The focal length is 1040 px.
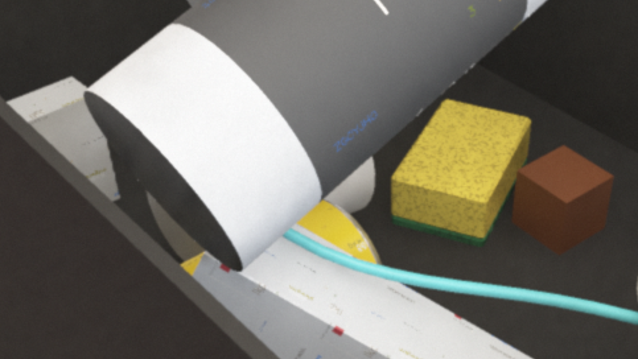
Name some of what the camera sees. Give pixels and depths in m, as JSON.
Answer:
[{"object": "cube", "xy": [562, 199], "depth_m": 0.566}, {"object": "sponge", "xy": [460, 172], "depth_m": 0.594}]

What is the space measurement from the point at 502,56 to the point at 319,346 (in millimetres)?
360

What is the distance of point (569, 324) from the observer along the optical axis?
0.544 meters

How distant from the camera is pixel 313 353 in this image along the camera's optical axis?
0.435m

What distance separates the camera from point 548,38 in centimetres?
68.5

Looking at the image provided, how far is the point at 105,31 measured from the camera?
66.1 cm

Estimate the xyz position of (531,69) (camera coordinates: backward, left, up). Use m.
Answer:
(-0.711, -0.147, 0.076)

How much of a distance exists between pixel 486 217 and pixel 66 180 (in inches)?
12.90

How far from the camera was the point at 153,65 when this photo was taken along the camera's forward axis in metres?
0.368

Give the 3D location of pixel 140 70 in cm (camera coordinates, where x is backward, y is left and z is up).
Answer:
(-36.8, 6.2, 3.8)

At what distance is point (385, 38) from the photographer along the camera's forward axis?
1.233ft

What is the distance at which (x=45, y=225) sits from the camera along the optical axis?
1.122ft

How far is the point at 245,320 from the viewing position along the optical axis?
0.437 m
